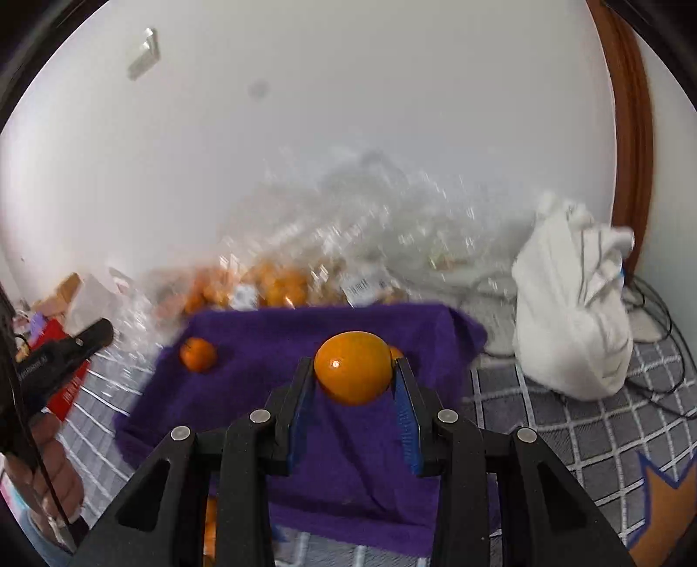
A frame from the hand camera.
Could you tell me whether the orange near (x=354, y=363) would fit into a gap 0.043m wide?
yes
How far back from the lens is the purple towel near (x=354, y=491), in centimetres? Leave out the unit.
15.9
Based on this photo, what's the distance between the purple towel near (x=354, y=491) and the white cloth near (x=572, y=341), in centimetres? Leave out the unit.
19.8
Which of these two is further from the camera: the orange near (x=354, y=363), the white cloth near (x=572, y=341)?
white cloth
